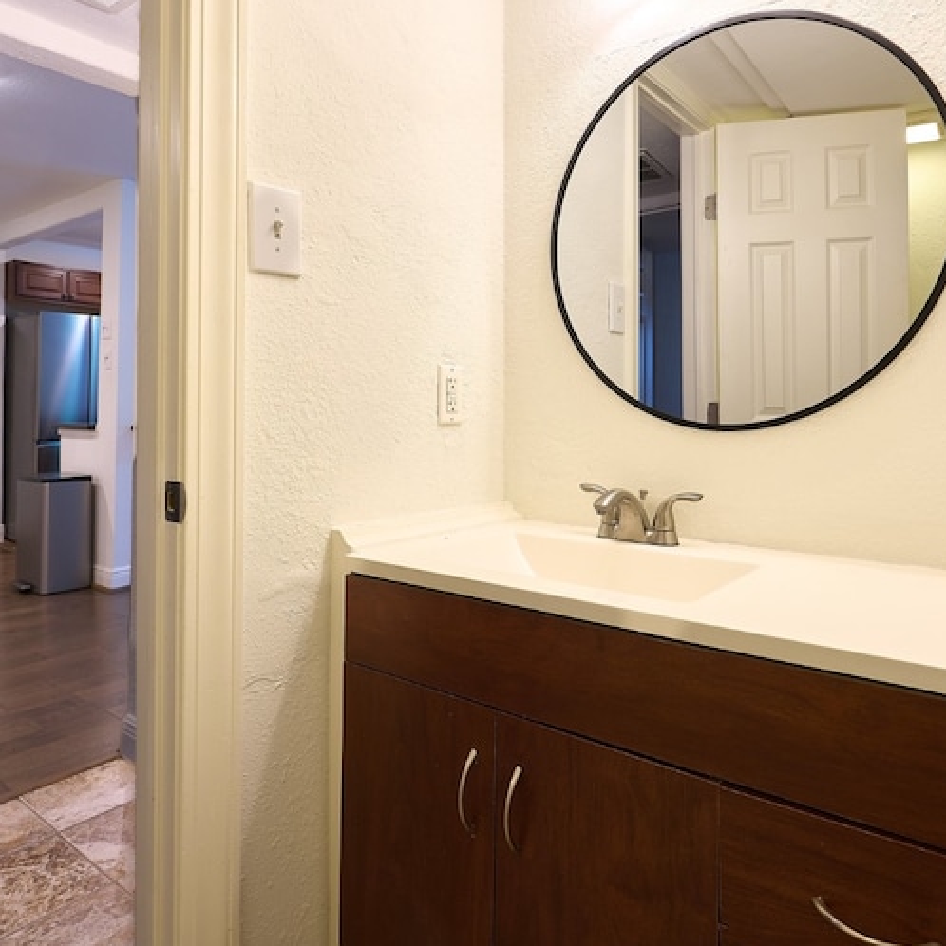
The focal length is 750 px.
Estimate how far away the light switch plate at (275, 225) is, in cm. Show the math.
Endpoints: (275, 186), (274, 276)
True size ≈ 13.5 cm
Size in pixels = sqrt((275 - 274)^2 + (276 - 186)^2) = 90 px
Distance = focal length * true size / size in pixels = 750 * 13.5 / 90 = 112.5 cm
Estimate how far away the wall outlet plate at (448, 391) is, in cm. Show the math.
Endpoints: (448, 363), (447, 427)
True size ≈ 12.6 cm
Size in pixels = sqrt((448 - 447)^2 + (427 - 363)^2) = 64 px
Distance = focal length * true size / size in pixels = 750 * 12.6 / 64 = 147.7 cm
